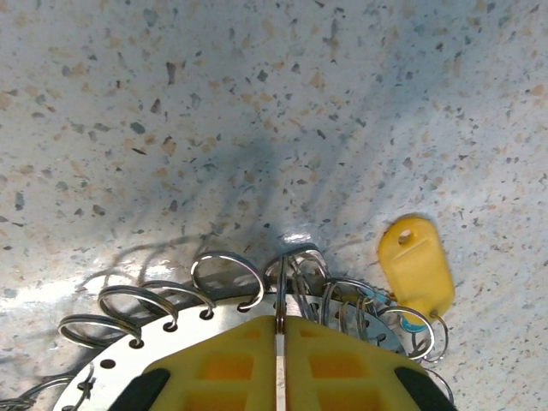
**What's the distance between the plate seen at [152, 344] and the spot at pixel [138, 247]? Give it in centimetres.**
around 3.4 cm

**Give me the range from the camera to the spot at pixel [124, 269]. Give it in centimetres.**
around 9.6 cm

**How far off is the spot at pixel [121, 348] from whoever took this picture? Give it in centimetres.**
around 10.3 cm

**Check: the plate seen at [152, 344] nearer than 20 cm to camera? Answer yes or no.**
yes

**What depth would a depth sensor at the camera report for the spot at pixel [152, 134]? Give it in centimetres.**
around 8.3 cm

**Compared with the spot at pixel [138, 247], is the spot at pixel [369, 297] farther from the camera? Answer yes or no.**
yes

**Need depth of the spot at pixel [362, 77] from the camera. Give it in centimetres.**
around 8.9 cm

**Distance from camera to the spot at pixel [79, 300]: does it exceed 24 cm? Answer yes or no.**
no

